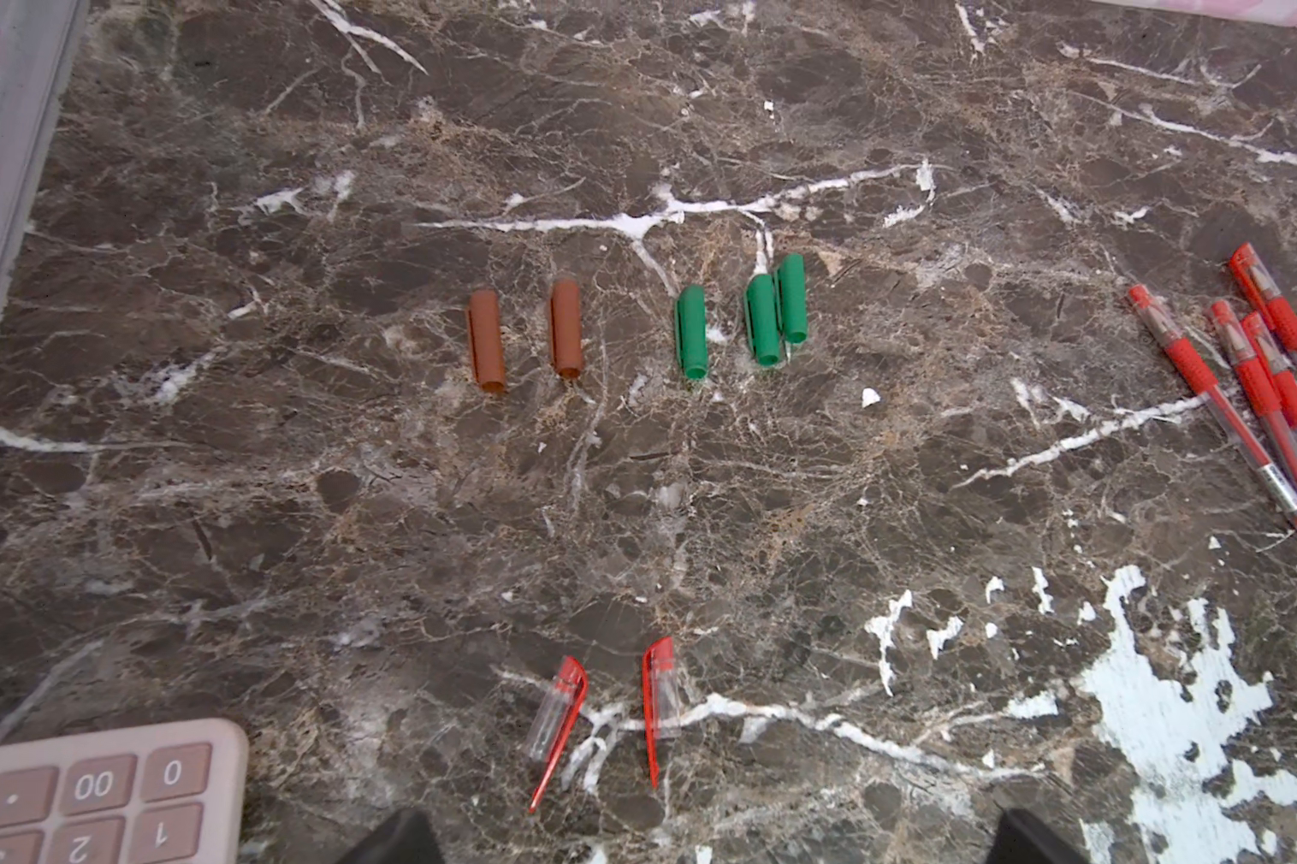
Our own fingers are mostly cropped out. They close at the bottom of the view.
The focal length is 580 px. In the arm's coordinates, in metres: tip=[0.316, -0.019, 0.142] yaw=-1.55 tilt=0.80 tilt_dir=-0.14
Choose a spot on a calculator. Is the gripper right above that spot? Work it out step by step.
Calculator: at (68, 861)
Spot straight below the gripper: (648, 773)
Error right in the picture: about -0.175 m
Error up in the picture: about -0.019 m
Picture right, in the arm's axes = (cos(yaw), sin(yaw)) = (cos(-1.55), sin(-1.55)) = (0.021, -1.000)
Picture up, in the arm's axes = (-sin(yaw), cos(yaw)) = (1.000, 0.021)
Move = error right * picture right + error up * picture up = -0.175 * (0.021, -1.000) + (-0.019) * (1.000, 0.021) = (-0.023, 0.175) m
Goal = tip + move = (0.316, -0.019) + (-0.023, 0.175) = (0.293, 0.156) m
Distance to move = sqrt((-0.023)^2 + 0.175^2) = 0.177 m
Lined up (within 0.02 m)? 0.177 >= 0.02, so no
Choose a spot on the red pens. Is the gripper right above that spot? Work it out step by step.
Red pens: at (1193, 365)
Spot straight below the gripper: (648, 773)
Error right in the picture: about 0.292 m
Error up in the picture: about 0.184 m
Picture right, in the arm's axes = (cos(yaw), sin(yaw)) = (cos(-1.55), sin(-1.55)) = (0.021, -1.000)
Picture up, in the arm's axes = (-sin(yaw), cos(yaw)) = (1.000, 0.021)
Move = error right * picture right + error up * picture up = 0.292 * (0.021, -1.000) + 0.184 * (1.000, 0.021) = (0.190, -0.288) m
Goal = tip + move = (0.316, -0.019) + (0.190, -0.288) = (0.506, -0.307) m
Distance to move = sqrt(0.190^2 + (-0.288)^2) = 0.345 m
Lined up (within 0.02 m)? 0.345 >= 0.02, so no
